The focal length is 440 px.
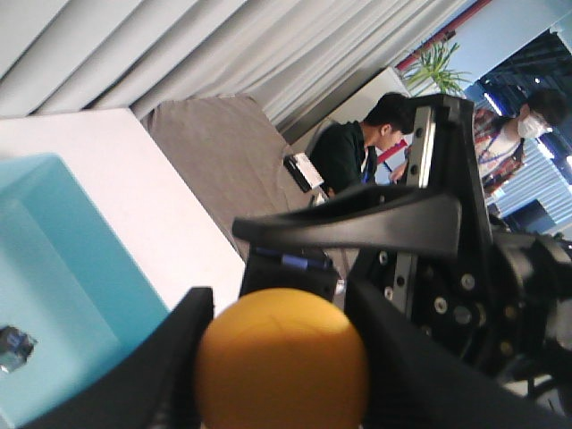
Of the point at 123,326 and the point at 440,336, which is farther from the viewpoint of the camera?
the point at 123,326

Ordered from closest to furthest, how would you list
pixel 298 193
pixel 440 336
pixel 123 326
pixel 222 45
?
pixel 440 336, pixel 123 326, pixel 222 45, pixel 298 193

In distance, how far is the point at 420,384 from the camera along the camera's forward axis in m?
0.071

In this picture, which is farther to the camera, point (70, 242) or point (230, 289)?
point (230, 289)

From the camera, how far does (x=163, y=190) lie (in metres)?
0.876

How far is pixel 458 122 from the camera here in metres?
0.171

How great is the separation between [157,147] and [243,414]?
904 mm

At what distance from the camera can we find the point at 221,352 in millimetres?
89

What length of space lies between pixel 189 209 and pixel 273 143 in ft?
1.826

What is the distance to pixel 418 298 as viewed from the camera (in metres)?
0.180

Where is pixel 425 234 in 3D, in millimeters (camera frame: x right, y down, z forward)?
(48, 14, 150)

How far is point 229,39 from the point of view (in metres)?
0.936

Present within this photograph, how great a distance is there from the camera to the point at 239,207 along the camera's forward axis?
3.431 ft

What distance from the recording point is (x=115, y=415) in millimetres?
64

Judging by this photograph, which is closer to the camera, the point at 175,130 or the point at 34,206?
the point at 34,206

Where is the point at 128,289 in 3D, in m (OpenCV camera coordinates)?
(-0.217, 0.130, 0.606)

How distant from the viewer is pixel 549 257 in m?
0.182

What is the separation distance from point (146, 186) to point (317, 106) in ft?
4.429

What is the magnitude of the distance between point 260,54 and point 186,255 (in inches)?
23.09

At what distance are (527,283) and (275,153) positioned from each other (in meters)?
1.230

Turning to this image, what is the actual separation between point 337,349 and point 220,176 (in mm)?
986

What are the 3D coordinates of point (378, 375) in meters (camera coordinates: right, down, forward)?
(0.018, 0.036, 0.088)

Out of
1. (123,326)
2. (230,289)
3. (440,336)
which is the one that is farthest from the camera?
(230,289)
